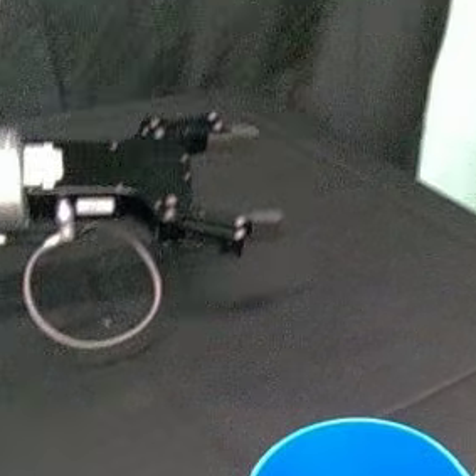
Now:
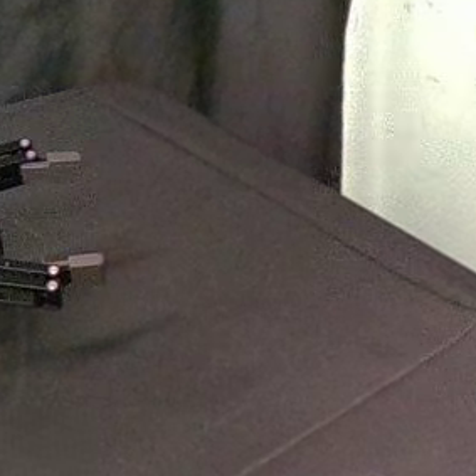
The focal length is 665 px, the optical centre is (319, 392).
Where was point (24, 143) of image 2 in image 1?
[211, 117]
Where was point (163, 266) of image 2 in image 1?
[297, 243]
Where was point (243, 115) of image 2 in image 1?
[342, 126]
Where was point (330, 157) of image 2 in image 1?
[416, 172]
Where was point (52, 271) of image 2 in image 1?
[239, 223]
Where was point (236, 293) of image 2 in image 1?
[364, 270]
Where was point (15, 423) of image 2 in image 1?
[181, 357]
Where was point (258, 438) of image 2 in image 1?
[395, 387]
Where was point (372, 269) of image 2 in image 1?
out of view
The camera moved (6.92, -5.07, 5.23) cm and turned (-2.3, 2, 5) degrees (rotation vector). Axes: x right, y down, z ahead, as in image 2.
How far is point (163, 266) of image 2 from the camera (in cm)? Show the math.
Match in image 1: (297, 243)
Lens distortion: small
Corrected for the turn = (297, 243) rotated by (2.3, -2, -5) degrees = (259, 218)
Parallax in x = 259 - 163 = 96 px
Pixels from centre = 259 - 319 = -60 px
Depth = (focal length * move right - pixels from centre * move ahead) / parallax = (665 * 6.92 - (-60) * 5.23) / 96 = (4601.8 - (-313.8)) / 96 = 4915.6 / 96 = 51.2 cm
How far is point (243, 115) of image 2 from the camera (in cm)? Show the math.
Match in image 1: (342, 126)
Lens distortion: small
Corrected for the turn = (342, 126) rotated by (2.3, -2, -5) degrees = (294, 95)
Parallax in x = 294 - 243 = 51 px
Pixels from centre = 294 - 319 = -25 px
Depth = (focal length * move right - pixels from centre * move ahead) / parallax = (665 * 6.92 - (-25) * 5.23) / 51 = (4601.8 - (-130.75)) / 51 = 4732.55 / 51 = 92.8 cm
